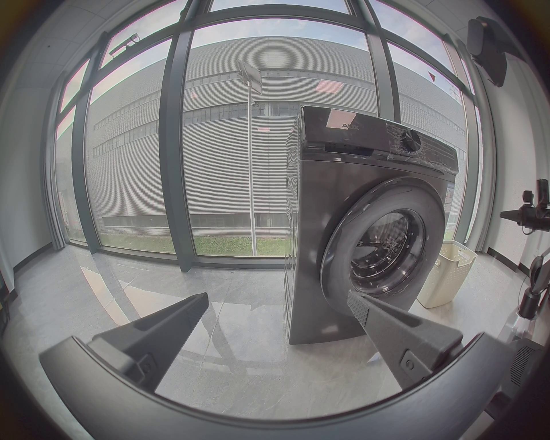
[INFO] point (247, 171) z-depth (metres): 0.927
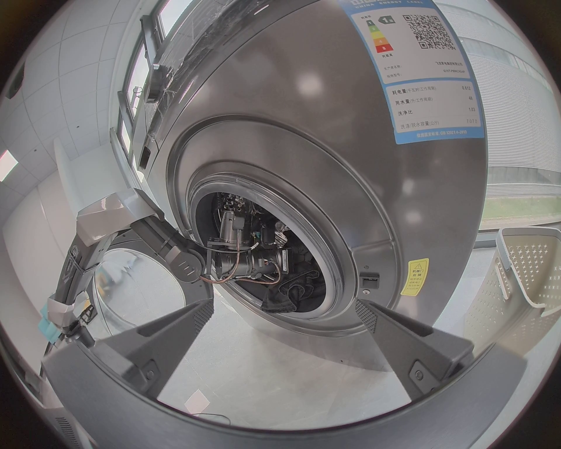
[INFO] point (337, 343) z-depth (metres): 0.272
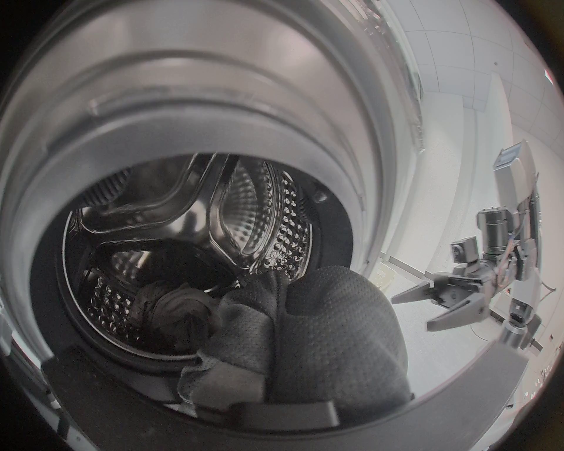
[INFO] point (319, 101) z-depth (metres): 0.064
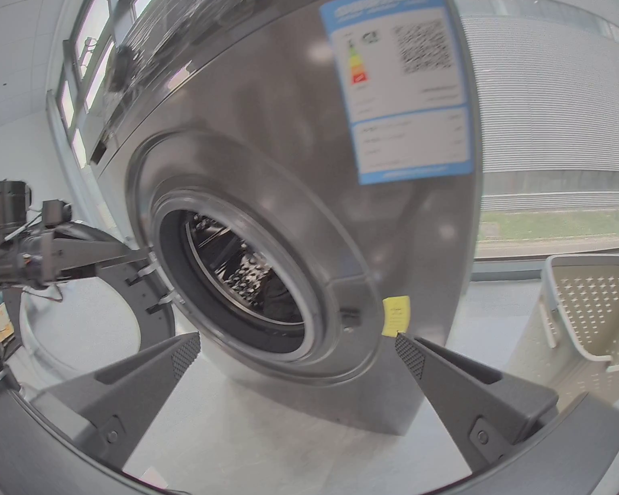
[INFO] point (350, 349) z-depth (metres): 0.237
